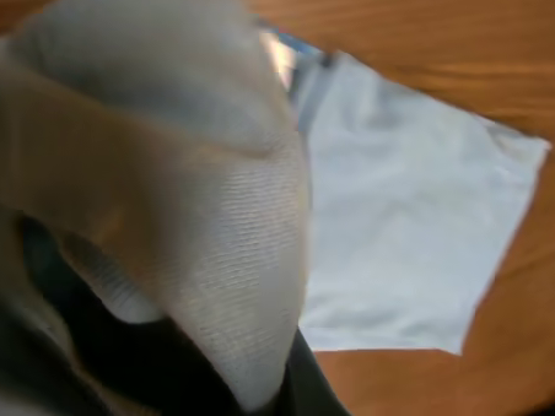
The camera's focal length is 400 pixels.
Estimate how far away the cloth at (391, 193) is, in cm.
29.9
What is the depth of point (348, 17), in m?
0.245
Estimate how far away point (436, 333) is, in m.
0.349
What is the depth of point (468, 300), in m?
0.349
